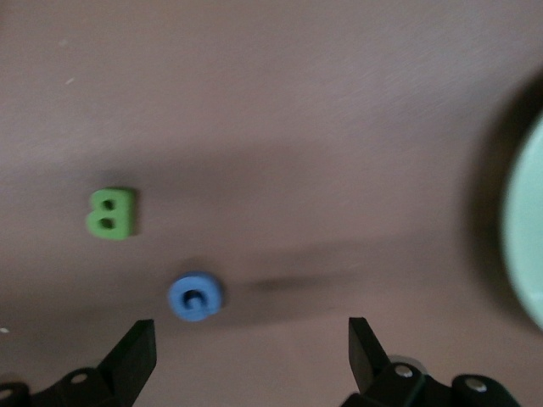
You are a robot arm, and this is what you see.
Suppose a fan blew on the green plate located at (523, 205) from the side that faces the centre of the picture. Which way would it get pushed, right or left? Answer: right
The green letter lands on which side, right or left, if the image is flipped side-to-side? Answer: right
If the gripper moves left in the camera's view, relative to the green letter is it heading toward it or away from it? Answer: toward it
